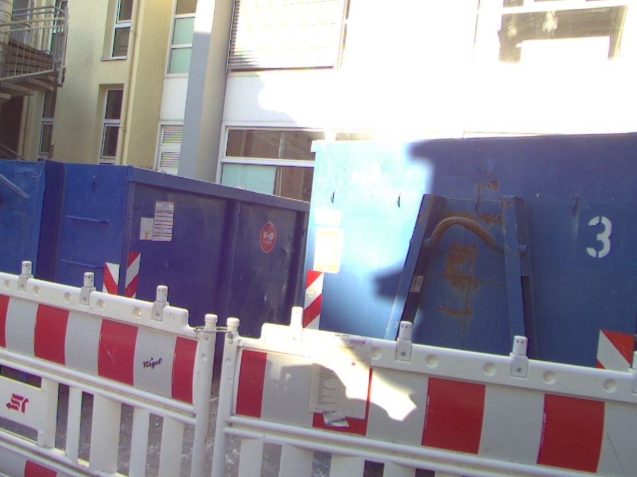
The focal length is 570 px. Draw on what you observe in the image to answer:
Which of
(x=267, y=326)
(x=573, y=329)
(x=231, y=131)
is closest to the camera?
(x=573, y=329)

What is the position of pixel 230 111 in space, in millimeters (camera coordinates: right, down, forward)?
(-1819, -2494, 11601)

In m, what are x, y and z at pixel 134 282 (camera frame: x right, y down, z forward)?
(-1.33, 0.30, 3.99)

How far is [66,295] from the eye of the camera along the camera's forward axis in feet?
13.3

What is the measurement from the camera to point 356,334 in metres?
3.93

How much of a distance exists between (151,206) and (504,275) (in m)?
2.37

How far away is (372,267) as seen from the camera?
387 centimetres

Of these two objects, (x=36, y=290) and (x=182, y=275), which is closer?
(x=36, y=290)

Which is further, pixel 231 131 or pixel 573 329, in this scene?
pixel 231 131

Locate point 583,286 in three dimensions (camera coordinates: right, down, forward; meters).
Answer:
(1.35, 0.24, 3.22)

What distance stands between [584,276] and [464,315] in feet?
2.13

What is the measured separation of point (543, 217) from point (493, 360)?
0.81 metres

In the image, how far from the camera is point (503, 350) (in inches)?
134

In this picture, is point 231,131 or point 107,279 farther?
point 231,131

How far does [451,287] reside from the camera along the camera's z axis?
3600 millimetres

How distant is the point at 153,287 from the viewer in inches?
165

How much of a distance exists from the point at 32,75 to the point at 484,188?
341 inches

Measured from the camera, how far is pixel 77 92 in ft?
38.9

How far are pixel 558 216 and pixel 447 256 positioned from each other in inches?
24.7

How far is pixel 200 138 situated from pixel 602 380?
905 cm

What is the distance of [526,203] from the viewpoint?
3368 millimetres

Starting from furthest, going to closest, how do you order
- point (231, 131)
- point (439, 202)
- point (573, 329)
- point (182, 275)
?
point (231, 131), point (182, 275), point (439, 202), point (573, 329)

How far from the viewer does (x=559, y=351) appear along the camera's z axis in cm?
323
